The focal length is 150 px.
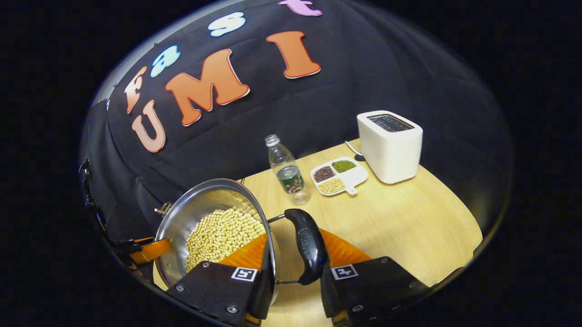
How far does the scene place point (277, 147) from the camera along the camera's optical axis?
32.6 cm

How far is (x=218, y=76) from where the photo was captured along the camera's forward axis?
0.433m

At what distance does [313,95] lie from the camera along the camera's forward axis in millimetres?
567

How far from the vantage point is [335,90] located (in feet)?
1.827

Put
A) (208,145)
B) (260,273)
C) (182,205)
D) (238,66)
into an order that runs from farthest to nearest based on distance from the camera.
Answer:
(208,145) → (238,66) → (182,205) → (260,273)

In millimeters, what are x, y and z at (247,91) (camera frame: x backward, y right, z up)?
(-514, -186, 360)

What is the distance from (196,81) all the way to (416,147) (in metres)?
0.803

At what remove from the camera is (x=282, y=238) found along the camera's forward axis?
0.321 meters

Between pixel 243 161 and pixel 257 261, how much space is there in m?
0.654

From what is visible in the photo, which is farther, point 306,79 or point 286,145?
point 286,145

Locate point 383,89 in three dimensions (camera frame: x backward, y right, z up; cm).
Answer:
(-52.8, 46.0, 44.7)

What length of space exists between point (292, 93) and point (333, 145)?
0.344 m

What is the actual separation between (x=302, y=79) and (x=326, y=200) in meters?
0.551

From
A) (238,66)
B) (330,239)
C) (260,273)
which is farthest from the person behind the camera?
(238,66)

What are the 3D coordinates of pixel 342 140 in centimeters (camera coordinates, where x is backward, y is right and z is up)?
(-69.7, 25.5, 15.4)

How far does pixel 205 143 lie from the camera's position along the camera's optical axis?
0.597 metres

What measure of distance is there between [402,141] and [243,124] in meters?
0.593

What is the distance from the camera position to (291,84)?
530mm

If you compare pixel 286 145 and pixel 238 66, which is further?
pixel 286 145

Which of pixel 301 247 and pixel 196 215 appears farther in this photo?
pixel 196 215

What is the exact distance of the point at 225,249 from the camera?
7.11 inches

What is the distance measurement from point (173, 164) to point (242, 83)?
0.604m

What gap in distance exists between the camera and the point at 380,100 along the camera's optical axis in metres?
0.566
